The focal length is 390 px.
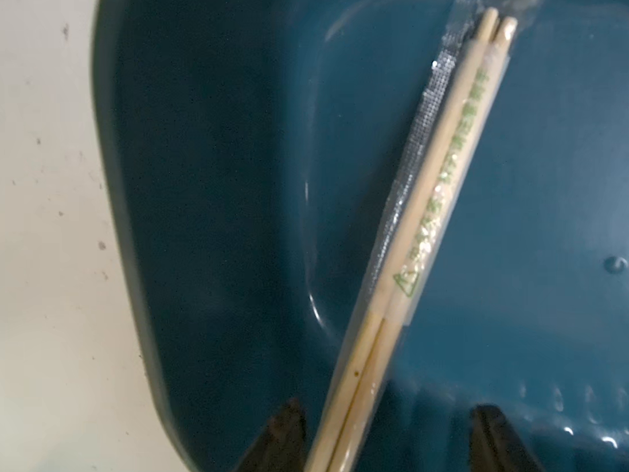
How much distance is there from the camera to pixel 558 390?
5.12 inches

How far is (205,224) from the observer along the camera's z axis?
114 mm

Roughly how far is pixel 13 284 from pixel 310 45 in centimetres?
22.2

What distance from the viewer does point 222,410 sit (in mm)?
139

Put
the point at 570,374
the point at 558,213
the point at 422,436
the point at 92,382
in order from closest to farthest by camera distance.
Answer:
the point at 558,213
the point at 570,374
the point at 422,436
the point at 92,382

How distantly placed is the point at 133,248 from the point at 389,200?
73 millimetres

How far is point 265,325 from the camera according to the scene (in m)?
0.151

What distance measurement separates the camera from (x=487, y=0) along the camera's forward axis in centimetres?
9.0

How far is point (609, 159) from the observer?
0.306ft

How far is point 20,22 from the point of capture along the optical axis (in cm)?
16.8

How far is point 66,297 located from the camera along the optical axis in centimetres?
23.6

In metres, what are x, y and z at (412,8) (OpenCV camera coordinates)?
(0.027, -0.059, 0.099)

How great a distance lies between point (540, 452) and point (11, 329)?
294 millimetres

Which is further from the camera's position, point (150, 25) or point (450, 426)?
point (450, 426)

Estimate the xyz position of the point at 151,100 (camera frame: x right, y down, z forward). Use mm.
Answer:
(-32, -26, 85)

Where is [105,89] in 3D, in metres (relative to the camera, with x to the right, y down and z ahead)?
(-0.038, -0.026, 0.078)

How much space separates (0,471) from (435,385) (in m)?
0.382

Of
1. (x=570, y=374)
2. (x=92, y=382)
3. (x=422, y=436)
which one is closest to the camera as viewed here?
(x=570, y=374)

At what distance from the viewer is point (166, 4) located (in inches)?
2.93

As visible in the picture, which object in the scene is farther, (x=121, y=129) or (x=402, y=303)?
(x=402, y=303)

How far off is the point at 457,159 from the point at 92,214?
0.560 feet

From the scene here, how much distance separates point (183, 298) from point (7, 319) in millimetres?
210

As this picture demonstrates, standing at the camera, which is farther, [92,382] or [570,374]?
[92,382]
